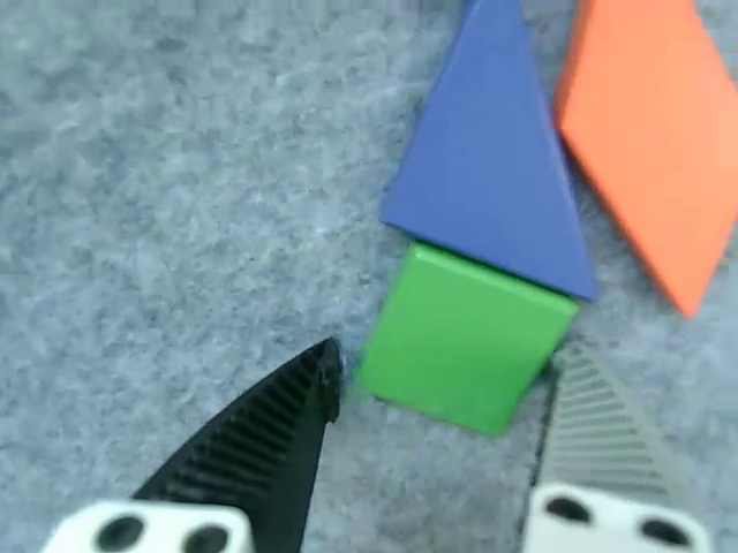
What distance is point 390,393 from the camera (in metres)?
0.107

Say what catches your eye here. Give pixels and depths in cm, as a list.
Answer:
- green square (461,334): 10.0 cm

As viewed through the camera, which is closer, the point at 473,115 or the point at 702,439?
the point at 473,115

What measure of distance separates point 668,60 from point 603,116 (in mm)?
12

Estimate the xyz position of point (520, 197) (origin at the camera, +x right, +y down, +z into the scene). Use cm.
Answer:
(2.6, -1.4, 9.1)

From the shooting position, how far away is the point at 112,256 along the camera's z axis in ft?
0.350

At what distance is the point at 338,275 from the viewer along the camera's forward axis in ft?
0.349

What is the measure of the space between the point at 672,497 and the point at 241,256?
0.086 metres

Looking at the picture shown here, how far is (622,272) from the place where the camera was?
0.339 ft

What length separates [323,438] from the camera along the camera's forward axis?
12.2 cm

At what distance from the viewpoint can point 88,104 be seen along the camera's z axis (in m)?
0.095

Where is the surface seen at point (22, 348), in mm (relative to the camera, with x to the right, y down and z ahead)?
(-77, 16, 117)

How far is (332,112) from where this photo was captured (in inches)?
3.70

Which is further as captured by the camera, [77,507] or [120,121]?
[77,507]

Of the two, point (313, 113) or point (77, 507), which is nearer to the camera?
point (313, 113)

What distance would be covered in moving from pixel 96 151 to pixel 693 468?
145mm

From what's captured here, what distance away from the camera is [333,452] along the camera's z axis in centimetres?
12.3

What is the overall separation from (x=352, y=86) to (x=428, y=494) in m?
0.095
